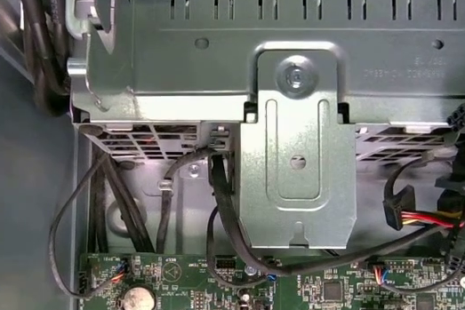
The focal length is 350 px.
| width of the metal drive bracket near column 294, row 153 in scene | 0.049 meters |
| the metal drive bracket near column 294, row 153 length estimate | 0.082 meters |
